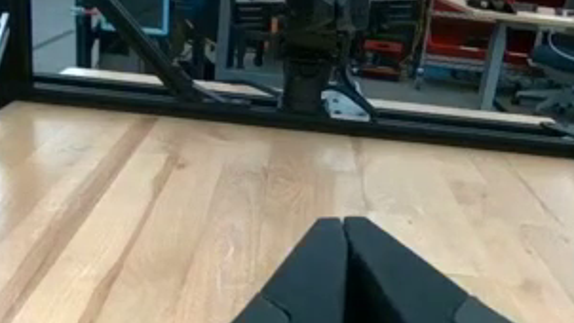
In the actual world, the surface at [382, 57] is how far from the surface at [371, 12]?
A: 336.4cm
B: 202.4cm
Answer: A: 336.4cm
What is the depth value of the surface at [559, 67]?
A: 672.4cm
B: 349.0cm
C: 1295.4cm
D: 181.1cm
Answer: B: 349.0cm
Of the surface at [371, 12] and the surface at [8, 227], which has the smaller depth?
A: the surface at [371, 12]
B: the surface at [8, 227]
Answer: B: the surface at [8, 227]
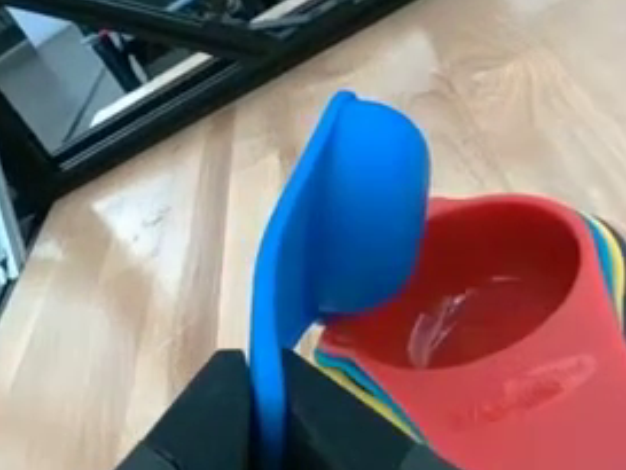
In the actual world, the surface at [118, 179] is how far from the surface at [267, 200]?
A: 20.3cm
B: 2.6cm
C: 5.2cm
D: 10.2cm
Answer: A: 20.3cm
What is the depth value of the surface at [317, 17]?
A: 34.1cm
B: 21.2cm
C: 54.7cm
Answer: C: 54.7cm
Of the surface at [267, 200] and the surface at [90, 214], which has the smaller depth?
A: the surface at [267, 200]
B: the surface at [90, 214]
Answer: A: the surface at [267, 200]
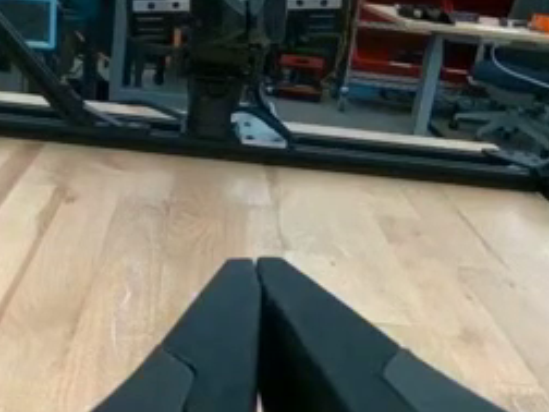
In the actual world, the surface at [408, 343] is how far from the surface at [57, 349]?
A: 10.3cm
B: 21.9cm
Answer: B: 21.9cm
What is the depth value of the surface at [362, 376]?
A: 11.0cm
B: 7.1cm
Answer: B: 7.1cm
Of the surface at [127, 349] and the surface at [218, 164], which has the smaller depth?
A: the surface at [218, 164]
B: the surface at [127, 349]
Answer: B: the surface at [127, 349]
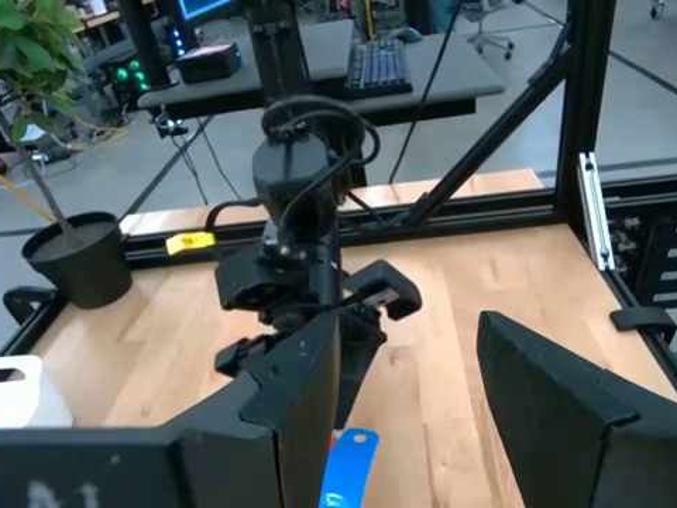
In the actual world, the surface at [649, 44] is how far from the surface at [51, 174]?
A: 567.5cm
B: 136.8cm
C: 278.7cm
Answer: A: 567.5cm
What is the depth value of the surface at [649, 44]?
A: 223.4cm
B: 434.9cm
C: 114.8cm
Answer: B: 434.9cm
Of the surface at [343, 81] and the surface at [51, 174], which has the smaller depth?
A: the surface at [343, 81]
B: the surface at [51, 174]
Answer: A: the surface at [343, 81]
